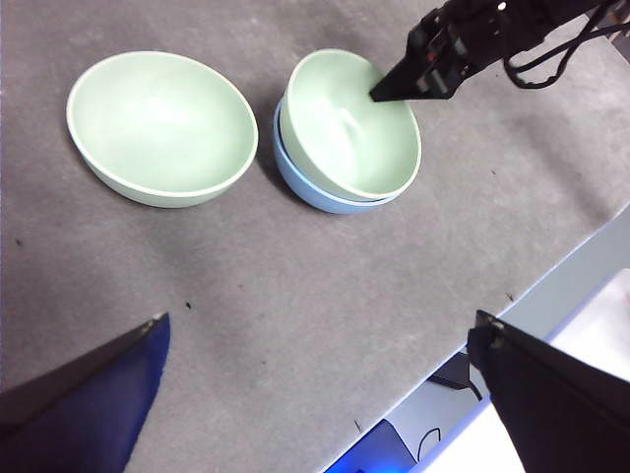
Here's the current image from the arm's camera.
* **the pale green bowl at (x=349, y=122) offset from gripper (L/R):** 2.7 cm right
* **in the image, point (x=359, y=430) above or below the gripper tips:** below
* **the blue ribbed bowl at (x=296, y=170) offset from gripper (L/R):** 2.2 cm left
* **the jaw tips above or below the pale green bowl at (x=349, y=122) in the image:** below
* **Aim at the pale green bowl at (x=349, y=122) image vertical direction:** up
